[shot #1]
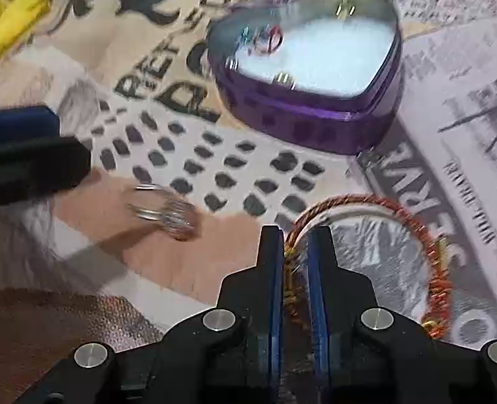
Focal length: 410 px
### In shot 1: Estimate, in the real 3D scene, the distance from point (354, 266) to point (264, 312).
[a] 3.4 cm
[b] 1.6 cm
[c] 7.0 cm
c

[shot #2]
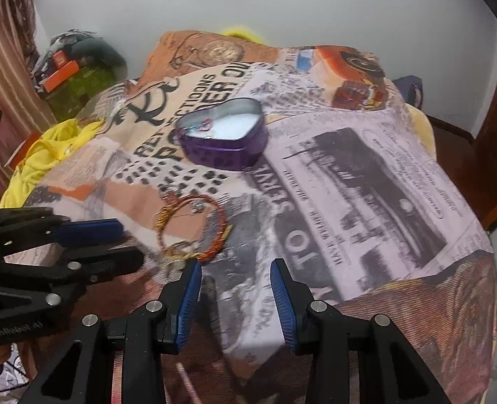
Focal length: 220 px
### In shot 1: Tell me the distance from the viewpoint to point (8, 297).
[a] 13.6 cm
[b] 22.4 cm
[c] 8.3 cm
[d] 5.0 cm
a

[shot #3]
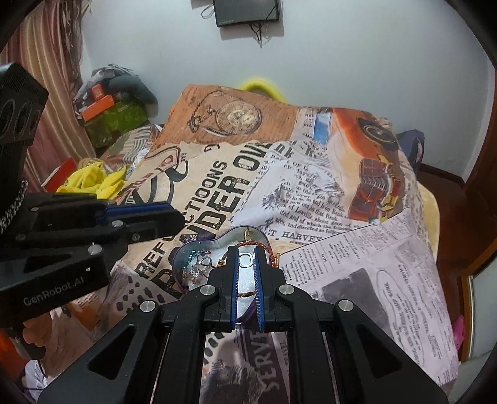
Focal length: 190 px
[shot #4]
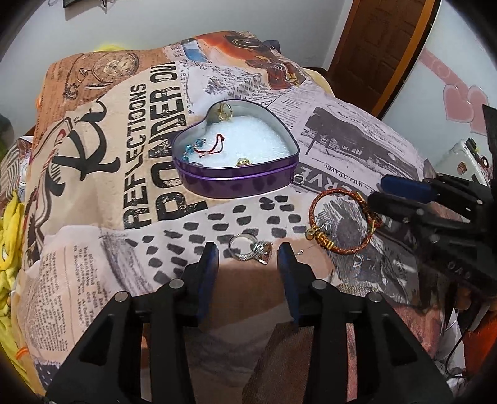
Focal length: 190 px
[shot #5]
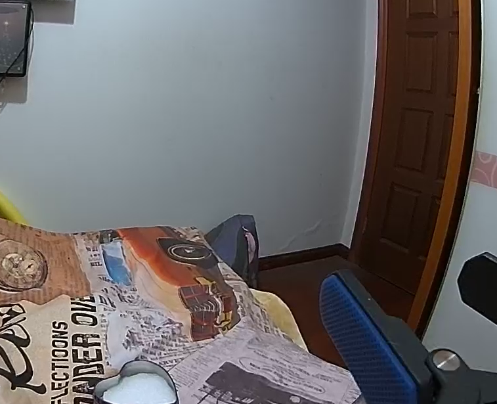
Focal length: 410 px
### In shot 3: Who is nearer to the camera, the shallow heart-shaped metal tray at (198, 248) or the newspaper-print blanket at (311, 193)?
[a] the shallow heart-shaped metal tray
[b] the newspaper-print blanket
a

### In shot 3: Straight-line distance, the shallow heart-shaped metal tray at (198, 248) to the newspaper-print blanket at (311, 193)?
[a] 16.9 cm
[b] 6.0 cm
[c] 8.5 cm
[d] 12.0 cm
a

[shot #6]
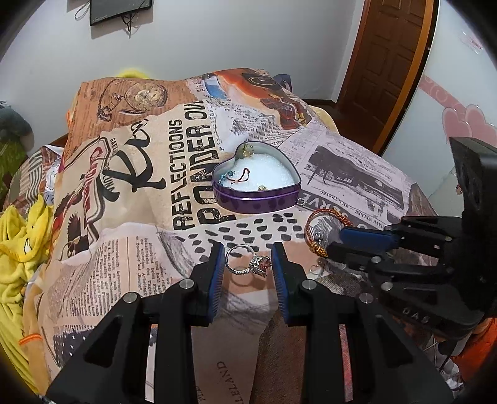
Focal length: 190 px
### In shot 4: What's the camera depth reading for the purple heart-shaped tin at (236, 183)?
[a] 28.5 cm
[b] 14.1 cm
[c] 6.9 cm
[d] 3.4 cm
b

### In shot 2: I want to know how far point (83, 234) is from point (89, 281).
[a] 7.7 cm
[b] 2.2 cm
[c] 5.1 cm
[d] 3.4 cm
c

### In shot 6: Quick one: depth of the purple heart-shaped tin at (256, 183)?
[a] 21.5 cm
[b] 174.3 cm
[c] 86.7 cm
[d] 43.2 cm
a

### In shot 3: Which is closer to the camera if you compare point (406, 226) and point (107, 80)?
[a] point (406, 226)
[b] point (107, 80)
a

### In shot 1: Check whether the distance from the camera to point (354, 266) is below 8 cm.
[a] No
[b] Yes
a

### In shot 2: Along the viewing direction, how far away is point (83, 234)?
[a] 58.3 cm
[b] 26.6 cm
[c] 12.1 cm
c

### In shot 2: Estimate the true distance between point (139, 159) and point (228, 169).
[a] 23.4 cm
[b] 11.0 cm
b

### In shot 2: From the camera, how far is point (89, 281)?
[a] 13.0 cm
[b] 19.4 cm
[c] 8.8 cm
c

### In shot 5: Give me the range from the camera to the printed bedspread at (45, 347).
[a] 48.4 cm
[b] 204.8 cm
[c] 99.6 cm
a

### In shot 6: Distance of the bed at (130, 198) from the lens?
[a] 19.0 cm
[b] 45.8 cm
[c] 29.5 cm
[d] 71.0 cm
a

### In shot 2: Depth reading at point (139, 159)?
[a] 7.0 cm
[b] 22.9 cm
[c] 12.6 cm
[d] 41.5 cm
b

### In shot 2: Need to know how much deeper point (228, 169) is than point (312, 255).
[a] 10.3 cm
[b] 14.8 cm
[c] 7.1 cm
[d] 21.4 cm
c

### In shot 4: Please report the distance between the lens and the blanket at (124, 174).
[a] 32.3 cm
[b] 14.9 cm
b

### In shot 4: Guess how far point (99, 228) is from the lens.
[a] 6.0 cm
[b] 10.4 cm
b

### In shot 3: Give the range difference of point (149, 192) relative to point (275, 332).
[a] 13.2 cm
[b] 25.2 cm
a

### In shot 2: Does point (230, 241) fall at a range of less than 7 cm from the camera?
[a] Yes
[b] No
b

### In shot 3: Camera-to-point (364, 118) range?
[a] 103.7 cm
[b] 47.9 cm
b

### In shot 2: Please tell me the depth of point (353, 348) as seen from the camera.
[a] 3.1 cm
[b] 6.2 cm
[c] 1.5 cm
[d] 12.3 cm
b

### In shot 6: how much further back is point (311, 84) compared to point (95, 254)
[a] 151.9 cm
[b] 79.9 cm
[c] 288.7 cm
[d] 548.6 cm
a

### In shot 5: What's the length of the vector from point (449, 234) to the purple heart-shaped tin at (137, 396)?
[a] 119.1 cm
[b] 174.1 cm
a

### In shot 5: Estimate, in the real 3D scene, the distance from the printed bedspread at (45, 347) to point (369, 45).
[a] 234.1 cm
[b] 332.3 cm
a

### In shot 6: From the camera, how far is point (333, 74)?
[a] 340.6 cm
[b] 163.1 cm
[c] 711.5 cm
b

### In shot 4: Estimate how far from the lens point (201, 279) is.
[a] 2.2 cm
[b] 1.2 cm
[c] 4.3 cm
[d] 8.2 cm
d

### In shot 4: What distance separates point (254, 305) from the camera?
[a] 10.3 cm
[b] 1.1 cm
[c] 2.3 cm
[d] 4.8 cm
a

